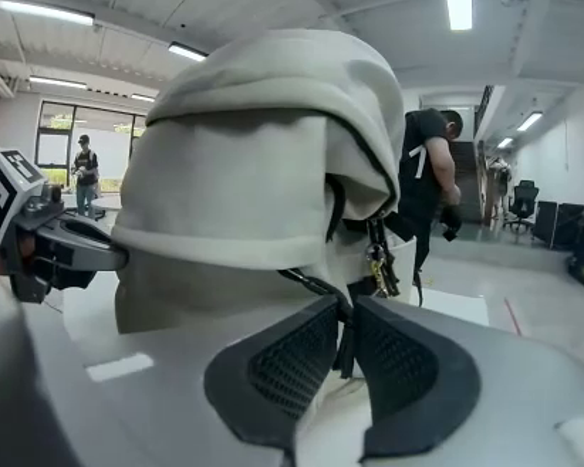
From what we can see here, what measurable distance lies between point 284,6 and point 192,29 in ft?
4.223

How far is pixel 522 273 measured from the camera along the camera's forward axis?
65.23 inches

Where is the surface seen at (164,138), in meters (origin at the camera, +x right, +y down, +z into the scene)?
(-0.135, -0.090, 0.200)

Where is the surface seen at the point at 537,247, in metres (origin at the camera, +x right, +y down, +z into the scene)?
(3.825, 0.459, 2.035)

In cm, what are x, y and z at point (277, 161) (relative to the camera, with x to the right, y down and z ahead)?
(-1.0, -4.3, 12.6)

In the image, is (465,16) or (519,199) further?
(519,199)

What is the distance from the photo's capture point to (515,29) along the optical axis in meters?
0.767

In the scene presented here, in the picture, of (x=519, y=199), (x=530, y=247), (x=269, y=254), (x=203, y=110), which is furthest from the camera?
(x=519, y=199)

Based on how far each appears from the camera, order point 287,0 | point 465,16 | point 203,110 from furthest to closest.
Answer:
point 287,0 → point 465,16 → point 203,110

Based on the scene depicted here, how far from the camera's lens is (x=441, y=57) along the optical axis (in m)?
1.759

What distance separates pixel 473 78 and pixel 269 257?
3565 mm

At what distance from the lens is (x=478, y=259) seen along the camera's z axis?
226.0 centimetres

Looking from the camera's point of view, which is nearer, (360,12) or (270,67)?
(270,67)

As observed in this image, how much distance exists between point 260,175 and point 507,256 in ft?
11.925

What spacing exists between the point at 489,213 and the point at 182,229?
5335 millimetres

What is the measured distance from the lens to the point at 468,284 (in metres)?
1.822

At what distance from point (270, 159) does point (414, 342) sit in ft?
0.394

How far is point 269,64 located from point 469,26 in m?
2.178

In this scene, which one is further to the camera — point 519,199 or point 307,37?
point 519,199

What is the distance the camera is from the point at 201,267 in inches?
6.97

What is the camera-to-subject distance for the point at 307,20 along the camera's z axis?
1665 mm

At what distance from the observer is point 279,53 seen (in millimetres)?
134

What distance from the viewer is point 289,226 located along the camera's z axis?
5.00 inches
